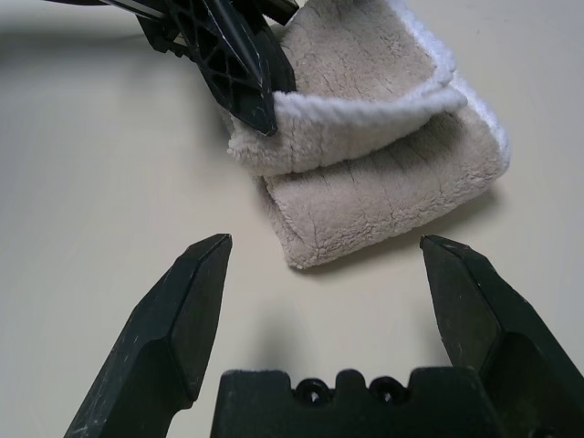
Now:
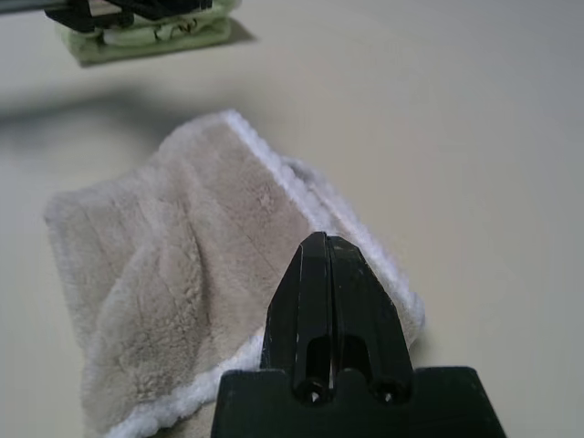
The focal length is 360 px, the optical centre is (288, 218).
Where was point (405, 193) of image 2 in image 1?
[504, 97]
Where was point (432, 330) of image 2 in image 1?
[508, 199]
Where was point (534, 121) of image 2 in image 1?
out of view
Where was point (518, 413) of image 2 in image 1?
[569, 266]
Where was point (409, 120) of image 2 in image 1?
[521, 37]
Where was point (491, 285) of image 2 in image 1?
[570, 179]
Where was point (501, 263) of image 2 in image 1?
out of view
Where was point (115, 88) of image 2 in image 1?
out of view
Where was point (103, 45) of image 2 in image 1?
out of view
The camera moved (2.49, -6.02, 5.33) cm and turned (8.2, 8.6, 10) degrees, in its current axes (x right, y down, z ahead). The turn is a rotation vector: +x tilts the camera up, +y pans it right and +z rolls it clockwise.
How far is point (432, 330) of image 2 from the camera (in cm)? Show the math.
Same point in image 1: (508, 199)
Lens distortion: small
Corrected for the turn = (508, 199) rotated by (-8.2, -8.6, -10) degrees = (437, 219)
Disparity in y = 219 − 330 = -111 px
Pixels from centre = 219 − 218 = 1 px
Depth = (focal length × move down − pixels from centre × move ahead) ÷ disparity = (360 × (-6.02) − 1 × 5.33) ÷ (-111) = (-2167.2 − 5.33) ÷ (-111) = -2172.53 ÷ (-111) = 19.6 cm
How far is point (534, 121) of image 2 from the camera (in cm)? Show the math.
Same point in image 1: out of view, so can't triangulate
Depth ≈ 35.6 cm
